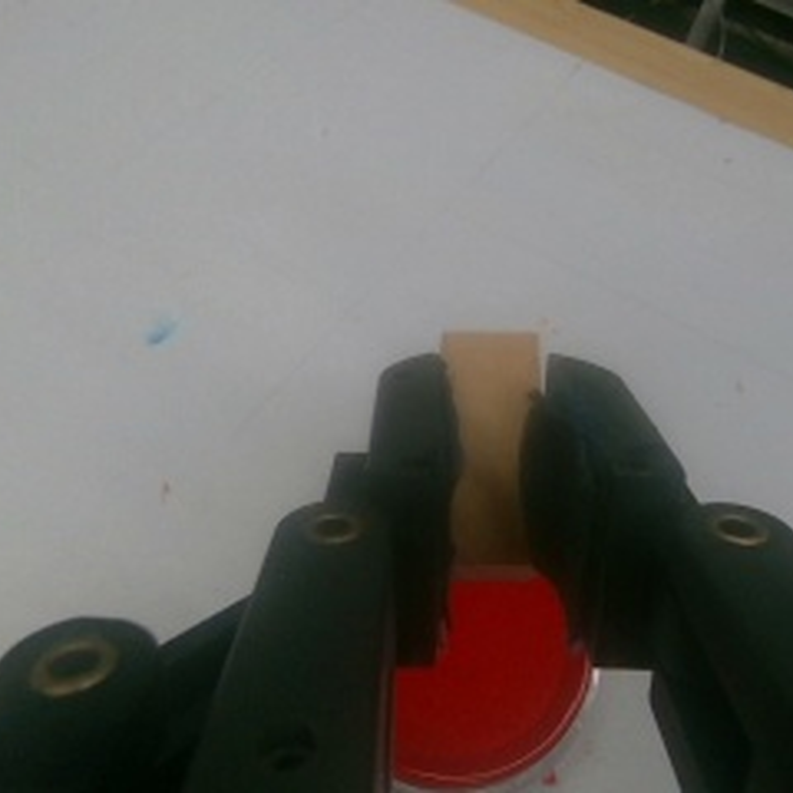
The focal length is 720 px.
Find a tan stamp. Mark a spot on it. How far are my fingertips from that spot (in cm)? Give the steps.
Where the fingertips would meet: at (491, 438), depth ≈ 11.2 cm
Tan stamp: at (493, 434), depth ≈ 9.7 cm
Ahead = object depth − fingertip depth = 9.7 − 11.2 = -1.5 cm
Right of the fingertips ≈ -0.1 cm
Down from the fingertips ≈ -0.1 cm
Total distance = √(ahead² + right² + down²) = √((-1.5)² + (-0.1)² + (-0.1)²) = 1.5 cm
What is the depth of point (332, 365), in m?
0.245
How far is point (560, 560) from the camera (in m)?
0.087
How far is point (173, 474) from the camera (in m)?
0.214
